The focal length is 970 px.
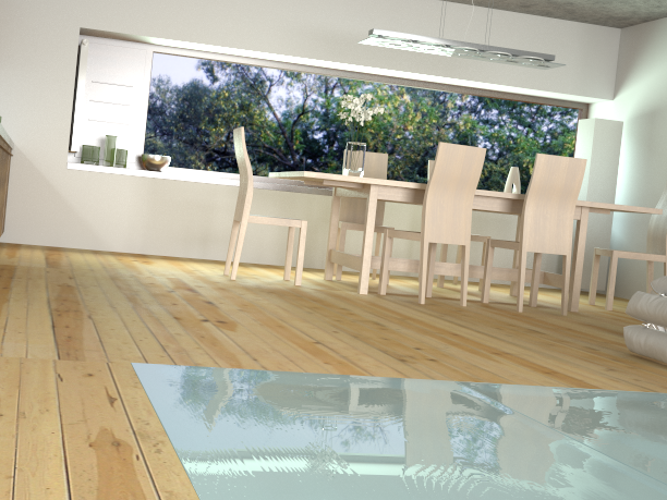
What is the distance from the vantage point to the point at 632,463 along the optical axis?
2438 mm

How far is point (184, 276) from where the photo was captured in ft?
20.6

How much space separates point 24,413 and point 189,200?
5842 millimetres

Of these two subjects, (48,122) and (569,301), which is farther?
(48,122)

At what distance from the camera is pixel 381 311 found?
213 inches

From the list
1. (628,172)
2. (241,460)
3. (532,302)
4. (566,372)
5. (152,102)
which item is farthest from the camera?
(628,172)

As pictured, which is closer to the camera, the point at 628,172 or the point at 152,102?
the point at 152,102

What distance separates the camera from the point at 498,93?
30.2 feet

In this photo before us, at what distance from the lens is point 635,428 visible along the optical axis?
288cm

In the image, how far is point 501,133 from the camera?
30.4 feet

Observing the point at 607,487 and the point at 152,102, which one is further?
the point at 152,102

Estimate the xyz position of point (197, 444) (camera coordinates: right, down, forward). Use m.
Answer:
(-0.30, 0.43, 2.13)

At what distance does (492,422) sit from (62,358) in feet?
4.27

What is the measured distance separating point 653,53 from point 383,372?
20.3 feet

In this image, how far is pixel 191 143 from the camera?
8395 millimetres

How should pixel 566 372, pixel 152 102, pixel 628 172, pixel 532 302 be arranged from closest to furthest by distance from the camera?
pixel 566 372 → pixel 532 302 → pixel 152 102 → pixel 628 172

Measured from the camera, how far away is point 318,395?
2825 millimetres

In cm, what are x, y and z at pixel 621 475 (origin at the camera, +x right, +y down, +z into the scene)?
(66, 52, 230)

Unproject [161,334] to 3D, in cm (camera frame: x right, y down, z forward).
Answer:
(-65, 32, 366)

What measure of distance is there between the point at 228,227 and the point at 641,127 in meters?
3.73

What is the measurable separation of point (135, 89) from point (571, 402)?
584cm

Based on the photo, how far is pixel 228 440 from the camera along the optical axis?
7.20ft

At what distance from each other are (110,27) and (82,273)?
111 inches
